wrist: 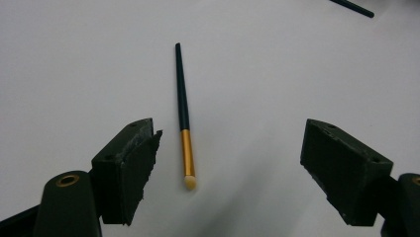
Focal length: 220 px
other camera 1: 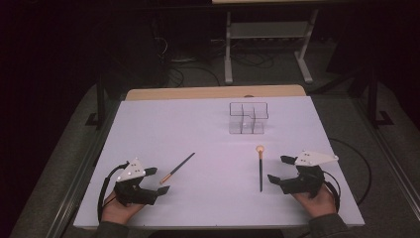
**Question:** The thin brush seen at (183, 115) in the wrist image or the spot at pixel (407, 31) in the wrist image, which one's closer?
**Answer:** the thin brush seen at (183, 115) in the wrist image

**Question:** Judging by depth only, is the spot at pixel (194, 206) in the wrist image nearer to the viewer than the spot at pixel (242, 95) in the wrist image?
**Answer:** yes

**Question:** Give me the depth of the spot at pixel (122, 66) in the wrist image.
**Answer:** 20.5 centimetres

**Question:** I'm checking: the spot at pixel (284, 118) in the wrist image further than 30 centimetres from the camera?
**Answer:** no

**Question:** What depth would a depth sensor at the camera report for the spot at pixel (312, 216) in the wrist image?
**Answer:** 13.4 centimetres

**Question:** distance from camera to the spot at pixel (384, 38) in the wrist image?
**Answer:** 24.7 centimetres

